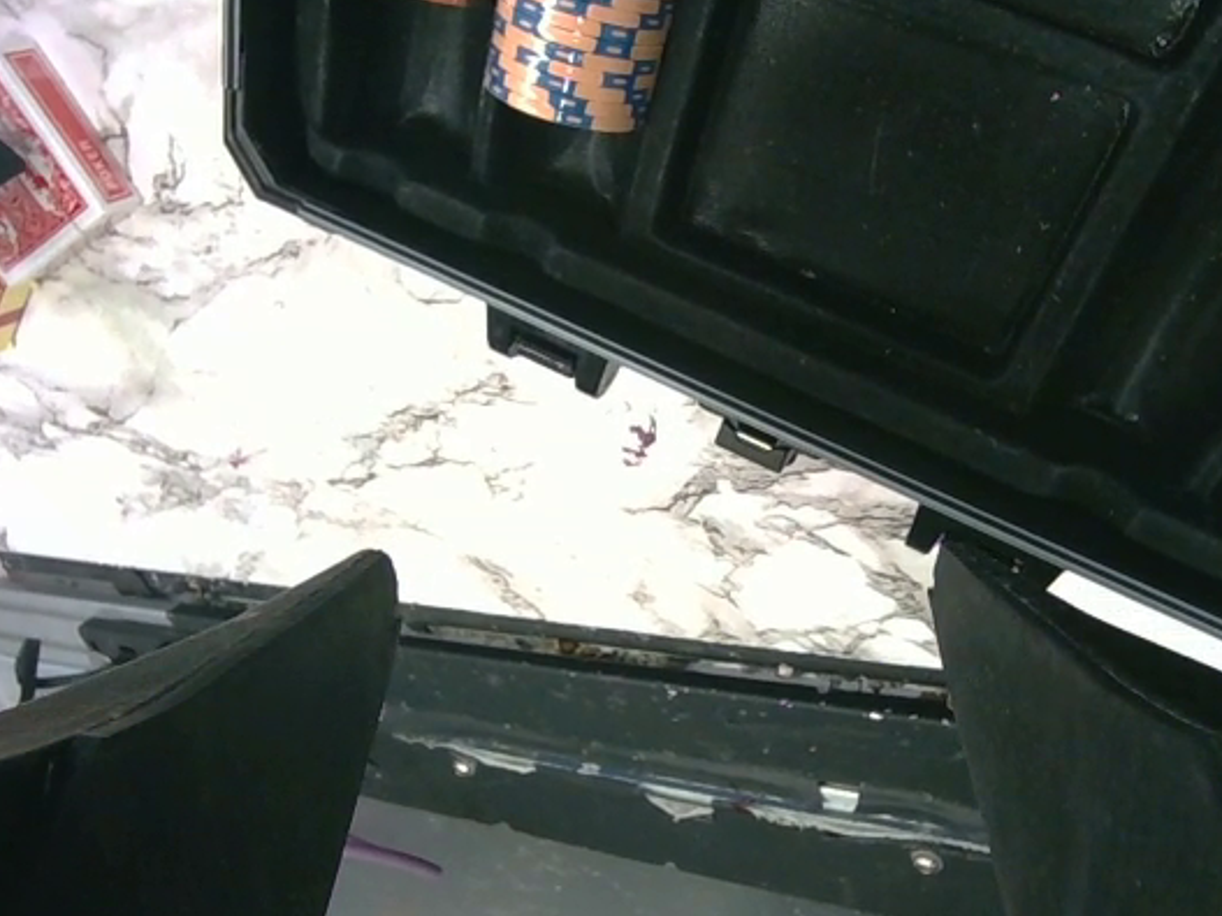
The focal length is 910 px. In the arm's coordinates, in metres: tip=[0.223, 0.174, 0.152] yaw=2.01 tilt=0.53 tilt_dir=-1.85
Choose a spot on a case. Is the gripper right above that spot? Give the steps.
Case: pixel (1021, 205)
Going straight down, the gripper lands at: (816, 368)
Offset right in the picture ≈ 0.038 m
Offset up in the picture ≈ 0.033 m
Picture right, in the arm's axes = (cos(yaw), sin(yaw)) = (cos(2.01), sin(2.01)) = (-0.425, 0.905)
Picture up, in the arm's axes = (-sin(yaw), cos(yaw)) = (-0.905, -0.425)
Move = offset right * picture right + offset up * picture up = 0.038 * (-0.425, 0.905) + 0.033 * (-0.905, -0.425) = (-0.046, 0.020) m
New position = tip + move = (0.223, 0.174) + (-0.046, 0.020) = (0.177, 0.194) m
Length of the move = sqrt((-0.046)^2 + 0.020^2) = 0.050 m
Lined up (within 0.02 m)? 0.050 >= 0.02, so no
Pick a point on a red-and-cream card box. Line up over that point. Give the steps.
Red-and-cream card box: pixel (73, 188)
Going straight down, the gripper lands at: (816, 368)
Offset right in the picture ≈ -0.304 m
Offset up in the picture ≈ 0.010 m
Picture right, in the arm's axes = (cos(yaw), sin(yaw)) = (cos(2.01), sin(2.01)) = (-0.425, 0.905)
Picture up, in the arm's axes = (-sin(yaw), cos(yaw)) = (-0.905, -0.425)
Move = offset right * picture right + offset up * picture up = -0.304 * (-0.425, 0.905) + 0.010 * (-0.905, -0.425) = (0.120, -0.279) m
New position = tip + move = (0.223, 0.174) + (0.120, -0.279) = (0.343, -0.105) m
Length of the move = sqrt(0.120^2 + (-0.279)^2) = 0.304 m
Already lined up (within 0.02 m)? 0.304 >= 0.02, so no
